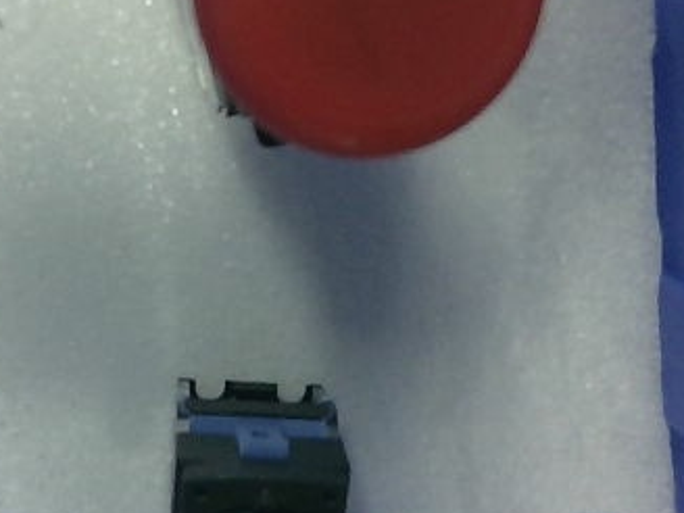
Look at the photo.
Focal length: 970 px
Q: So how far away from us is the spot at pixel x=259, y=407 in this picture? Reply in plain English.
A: Depth: 7.3in.
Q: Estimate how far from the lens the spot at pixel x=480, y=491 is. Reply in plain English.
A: Looks like 8.1in.
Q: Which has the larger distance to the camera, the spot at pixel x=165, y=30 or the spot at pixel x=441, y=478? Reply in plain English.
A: Farther: the spot at pixel x=441, y=478
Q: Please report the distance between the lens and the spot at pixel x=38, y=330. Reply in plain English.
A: 7.1in or so.
